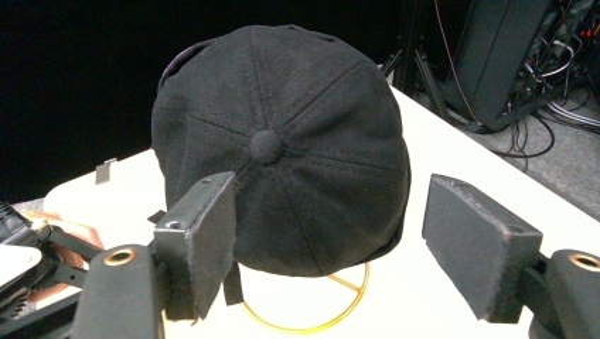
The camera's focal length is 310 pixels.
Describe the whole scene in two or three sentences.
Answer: A black cap with a button on top sits over a gold wire ring on a white table, between the two dark padded fingers of a gripper. Behind the table there is a dark backdrop, and at the upper right there is black equipment with a tangle of cables on a grey floor.
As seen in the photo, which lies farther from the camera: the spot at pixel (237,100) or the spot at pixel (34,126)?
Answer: spot at pixel (34,126)
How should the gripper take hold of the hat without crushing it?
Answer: Pinch the fabric gently
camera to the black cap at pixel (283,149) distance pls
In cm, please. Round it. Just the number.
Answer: 15
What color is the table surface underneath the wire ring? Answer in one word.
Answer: White
